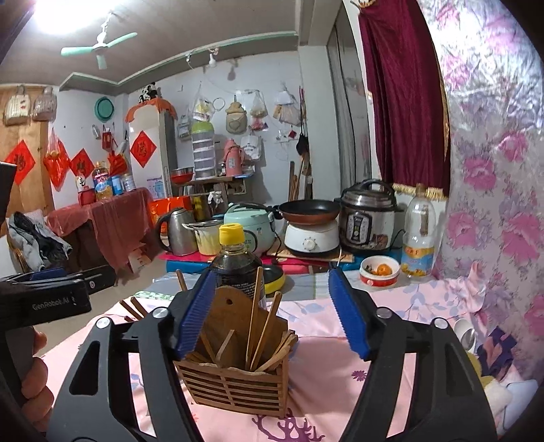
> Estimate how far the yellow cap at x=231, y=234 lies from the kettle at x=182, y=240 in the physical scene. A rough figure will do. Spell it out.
Seven hundred sixty-nine millimetres.
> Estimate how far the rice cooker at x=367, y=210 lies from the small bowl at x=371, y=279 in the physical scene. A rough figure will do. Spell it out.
Three hundred fifteen millimetres.
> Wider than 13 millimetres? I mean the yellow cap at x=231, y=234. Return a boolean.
True
